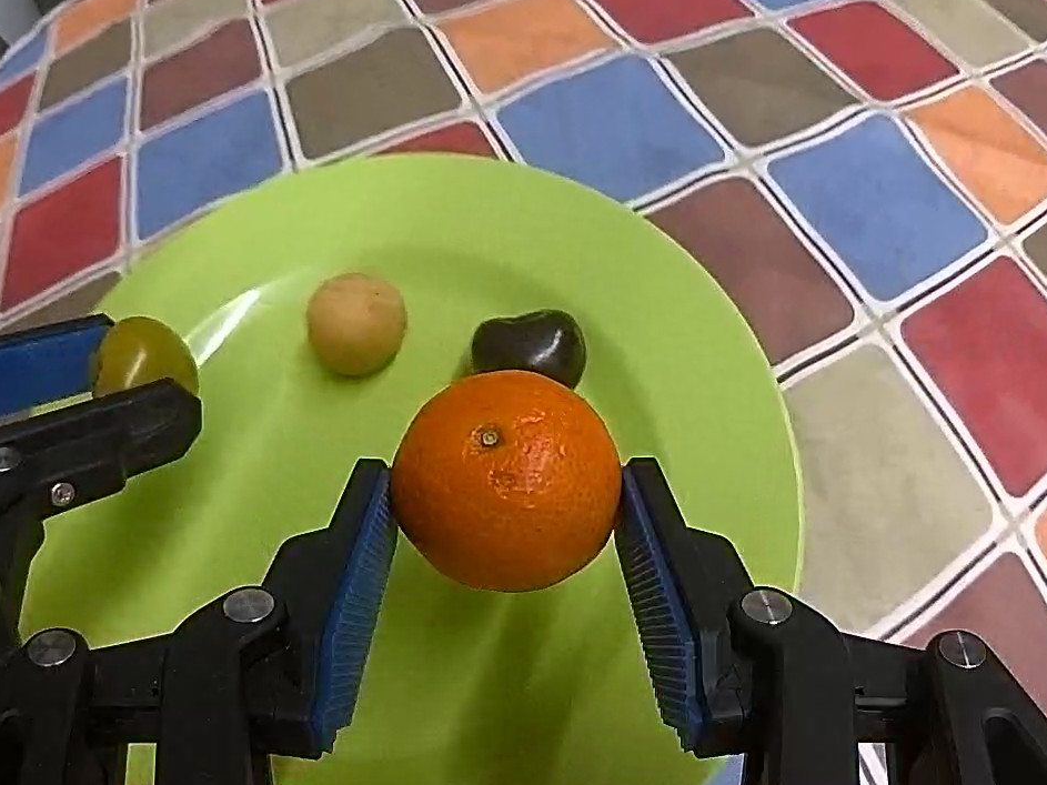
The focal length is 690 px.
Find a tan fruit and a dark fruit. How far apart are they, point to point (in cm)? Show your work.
Tan fruit: at (356, 321), depth ≈ 18.1 cm
Dark fruit: at (541, 341), depth ≈ 17.0 cm
Gap in the image plane ≈ 4.9 cm
Depth gap = 18.1 − 17.0 = 1.1 cm
Distance = √(gap in the image plane² + depth gap²) = √(4.9² + 1.1²) = 5.0 cm
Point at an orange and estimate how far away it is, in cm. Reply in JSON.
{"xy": [504, 471], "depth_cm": 10.4}
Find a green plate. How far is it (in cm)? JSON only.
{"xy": [504, 762], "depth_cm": 12.5}
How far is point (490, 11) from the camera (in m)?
0.311
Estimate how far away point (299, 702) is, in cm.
6.6
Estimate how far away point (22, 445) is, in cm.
9.8
